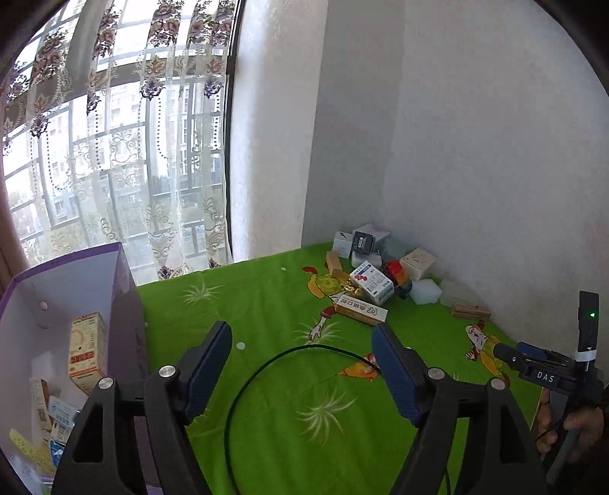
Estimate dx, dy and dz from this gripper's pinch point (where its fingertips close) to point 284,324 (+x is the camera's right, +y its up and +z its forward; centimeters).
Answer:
(-2.2, -5.3, 19.8)

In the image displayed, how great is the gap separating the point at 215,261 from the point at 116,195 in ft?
1.380

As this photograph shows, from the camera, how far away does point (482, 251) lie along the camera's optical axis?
37.0 centimetres

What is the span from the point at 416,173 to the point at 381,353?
1.626ft

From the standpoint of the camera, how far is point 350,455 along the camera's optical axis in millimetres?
177

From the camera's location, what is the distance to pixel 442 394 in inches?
2.32

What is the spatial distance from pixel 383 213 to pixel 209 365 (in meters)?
0.582

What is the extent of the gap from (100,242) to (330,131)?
0.709 m

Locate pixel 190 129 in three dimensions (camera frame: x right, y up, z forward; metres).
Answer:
(-0.311, 0.376, 0.531)

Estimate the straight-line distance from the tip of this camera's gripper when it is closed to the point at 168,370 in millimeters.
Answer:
78

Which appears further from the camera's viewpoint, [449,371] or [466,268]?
[466,268]

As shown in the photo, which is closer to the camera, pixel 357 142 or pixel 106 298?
pixel 106 298

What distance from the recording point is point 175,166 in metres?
0.574

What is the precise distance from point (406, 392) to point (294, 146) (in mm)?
476

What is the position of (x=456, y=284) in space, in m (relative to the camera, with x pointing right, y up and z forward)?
(0.325, -0.045, 0.411)

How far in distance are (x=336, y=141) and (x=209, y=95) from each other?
0.389 metres

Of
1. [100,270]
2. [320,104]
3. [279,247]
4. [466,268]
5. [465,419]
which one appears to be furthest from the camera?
[279,247]

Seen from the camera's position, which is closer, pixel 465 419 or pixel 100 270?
pixel 465 419

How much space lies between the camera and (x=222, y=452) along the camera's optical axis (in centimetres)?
16.8

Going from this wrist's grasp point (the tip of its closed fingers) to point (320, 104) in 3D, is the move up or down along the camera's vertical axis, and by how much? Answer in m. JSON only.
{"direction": "up", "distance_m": 0.318}

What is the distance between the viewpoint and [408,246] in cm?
53.6

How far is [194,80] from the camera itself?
44.9 cm

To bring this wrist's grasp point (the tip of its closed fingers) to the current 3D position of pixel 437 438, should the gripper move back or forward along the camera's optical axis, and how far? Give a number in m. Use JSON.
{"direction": "back", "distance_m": 0.088}

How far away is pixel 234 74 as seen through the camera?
648 mm

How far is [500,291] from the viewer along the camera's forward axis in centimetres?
34.3

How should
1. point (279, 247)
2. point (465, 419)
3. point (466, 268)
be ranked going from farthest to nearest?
point (279, 247) → point (466, 268) → point (465, 419)

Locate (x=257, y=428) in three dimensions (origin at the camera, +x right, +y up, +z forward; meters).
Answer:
(-0.045, -0.172, 0.198)
